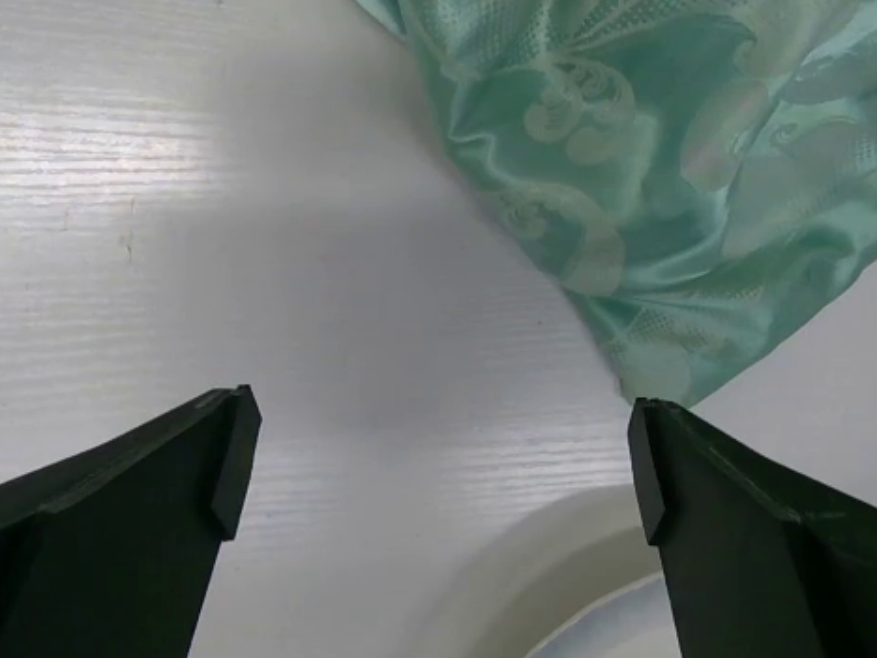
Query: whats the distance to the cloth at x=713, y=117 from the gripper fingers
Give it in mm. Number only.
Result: 132
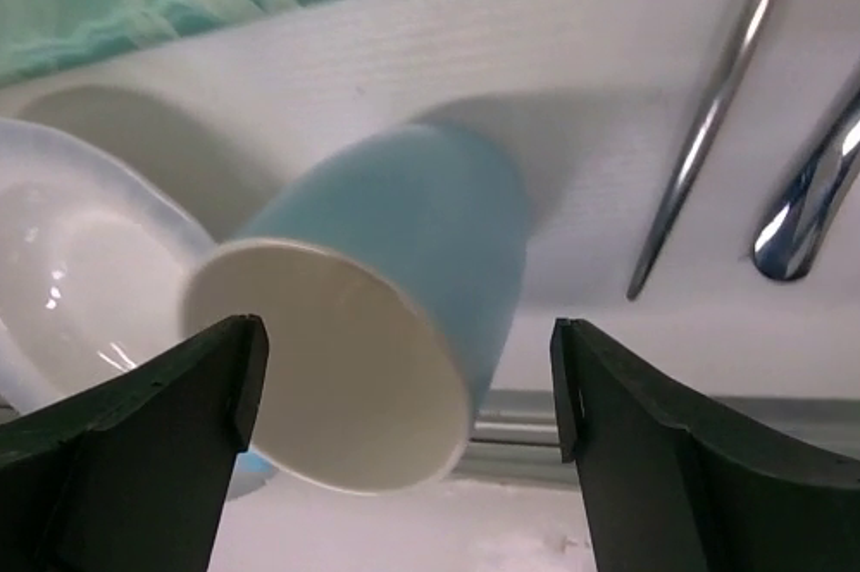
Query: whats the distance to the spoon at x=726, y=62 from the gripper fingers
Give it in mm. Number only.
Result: 123
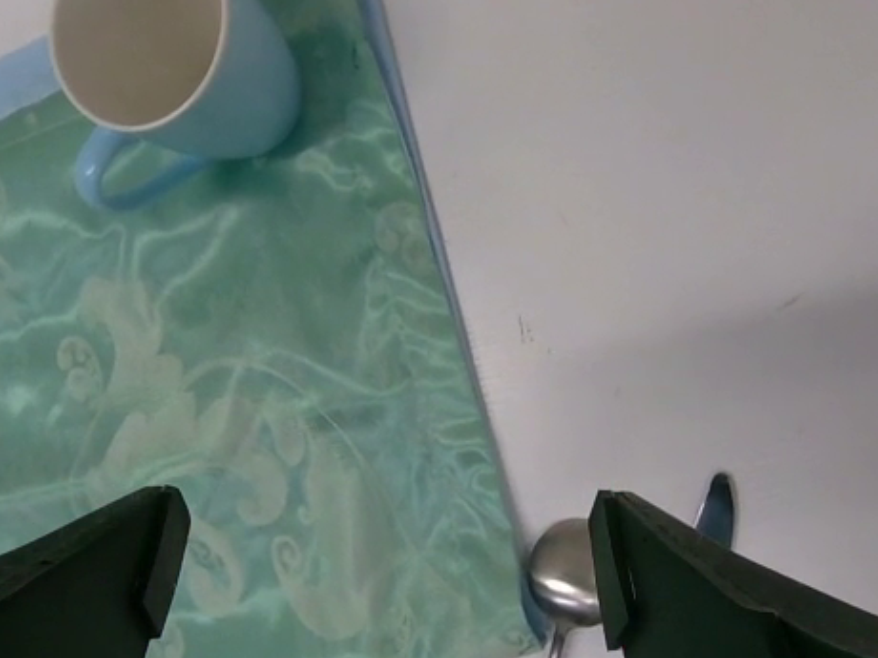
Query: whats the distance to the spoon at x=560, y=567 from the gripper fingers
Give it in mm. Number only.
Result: 239
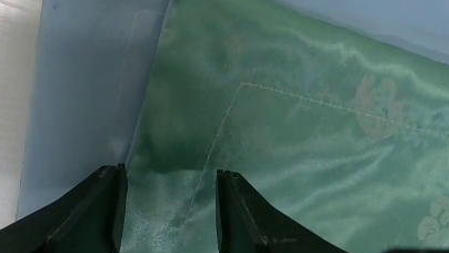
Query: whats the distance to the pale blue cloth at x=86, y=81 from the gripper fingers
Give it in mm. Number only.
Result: 42
